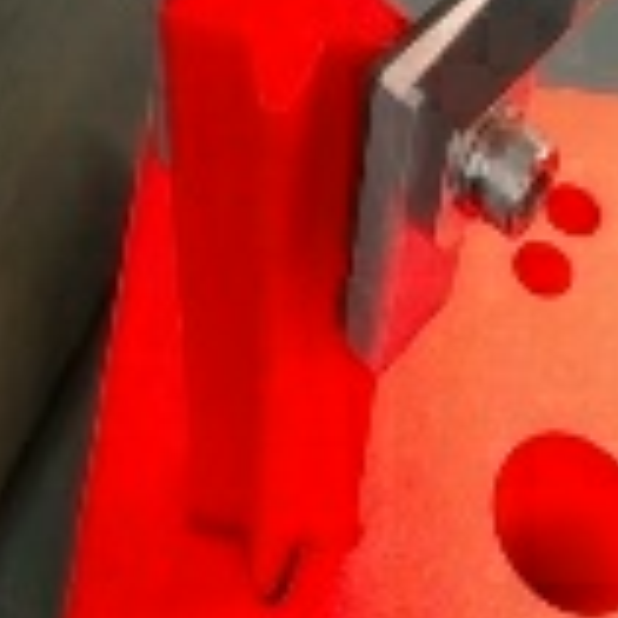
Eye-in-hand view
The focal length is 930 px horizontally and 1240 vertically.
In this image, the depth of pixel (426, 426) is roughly 0.217 m.
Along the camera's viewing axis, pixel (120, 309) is 0.227 m out.
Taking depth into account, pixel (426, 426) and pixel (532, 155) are 0.113 m apart.
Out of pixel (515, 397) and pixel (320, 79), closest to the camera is pixel (320, 79).
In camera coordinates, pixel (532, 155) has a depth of 0.108 m.
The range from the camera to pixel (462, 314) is 0.235 m.
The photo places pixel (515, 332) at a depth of 0.233 m.
